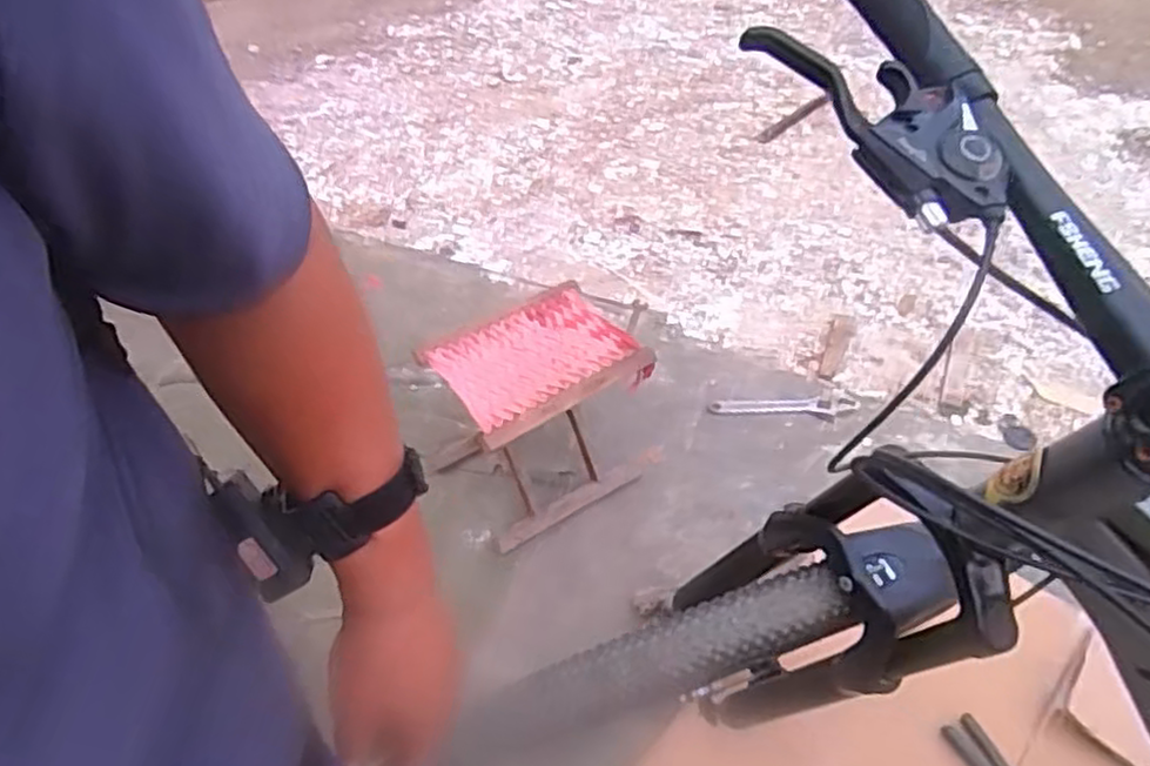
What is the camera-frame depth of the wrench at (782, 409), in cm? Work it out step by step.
Opposite edges: (708, 404), (854, 410)
Actual span parallel to the image plane ≈ 28.8 cm
Span in the image = √((854 - 708)² + (410 - 404)²) = 146 px
Focal length ≈ 800 px
Distance from the camera = focal length · actual span / span in the image = 800 · 28.8 / 146 = 157.8 cm
